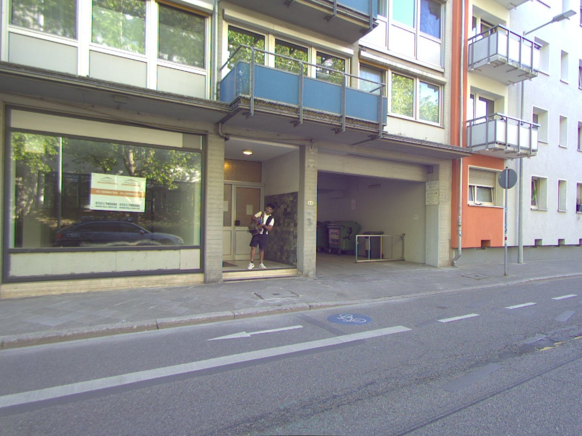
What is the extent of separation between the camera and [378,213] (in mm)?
14676

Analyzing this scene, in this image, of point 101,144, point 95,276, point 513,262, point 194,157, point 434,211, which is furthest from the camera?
point 513,262

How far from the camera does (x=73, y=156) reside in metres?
12.1

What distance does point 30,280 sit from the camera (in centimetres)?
682

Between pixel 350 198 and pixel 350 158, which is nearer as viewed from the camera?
pixel 350 158

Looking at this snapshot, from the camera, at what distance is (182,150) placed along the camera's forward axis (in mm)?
8449

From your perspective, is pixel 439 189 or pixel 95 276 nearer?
pixel 95 276

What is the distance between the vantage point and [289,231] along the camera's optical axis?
9929 millimetres

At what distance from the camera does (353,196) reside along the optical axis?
1616 centimetres

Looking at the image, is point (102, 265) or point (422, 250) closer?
point (102, 265)

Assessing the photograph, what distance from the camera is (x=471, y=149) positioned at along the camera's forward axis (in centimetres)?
1128

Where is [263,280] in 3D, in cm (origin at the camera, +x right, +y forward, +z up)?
(-65, 857, -143)

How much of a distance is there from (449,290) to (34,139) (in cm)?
931

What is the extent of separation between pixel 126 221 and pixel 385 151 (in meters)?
15.5

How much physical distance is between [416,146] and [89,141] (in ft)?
27.6

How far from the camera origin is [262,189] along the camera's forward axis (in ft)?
38.0

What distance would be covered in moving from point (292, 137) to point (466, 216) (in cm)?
719

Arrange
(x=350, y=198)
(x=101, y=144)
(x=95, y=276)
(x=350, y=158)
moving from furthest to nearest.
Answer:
(x=350, y=198) → (x=350, y=158) → (x=101, y=144) → (x=95, y=276)

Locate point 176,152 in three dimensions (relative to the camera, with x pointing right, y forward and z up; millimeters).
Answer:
(-2709, 8647, 1491)

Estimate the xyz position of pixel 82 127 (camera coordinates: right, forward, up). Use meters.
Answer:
(-4.07, 7.16, 1.70)

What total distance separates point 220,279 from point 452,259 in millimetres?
8145

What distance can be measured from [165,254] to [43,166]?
20.8 feet

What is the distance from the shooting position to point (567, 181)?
15852 mm
